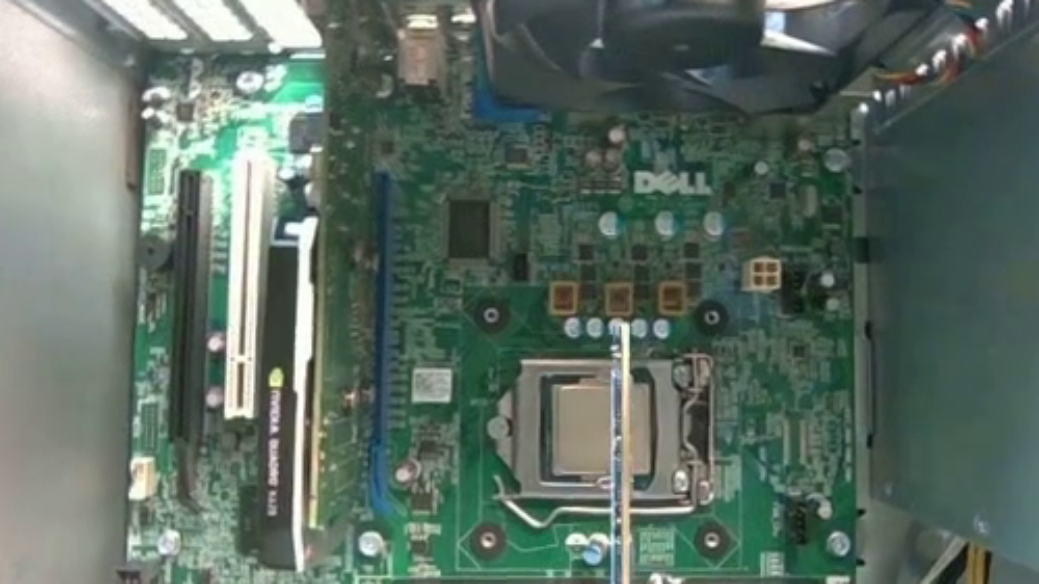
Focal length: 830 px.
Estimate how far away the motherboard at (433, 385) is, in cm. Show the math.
True span ≈ 24.4 cm
Opposite edges: (137, 389), (853, 380)
Span in the image = √((853 - 137)² + (389 - 380)²) = 716 px
Depth = focal length · true span / span in the image = 830 · 24.4 / 716 = 28.3 cm
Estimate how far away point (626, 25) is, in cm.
18.0
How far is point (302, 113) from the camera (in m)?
0.280
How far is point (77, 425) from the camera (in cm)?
25.1
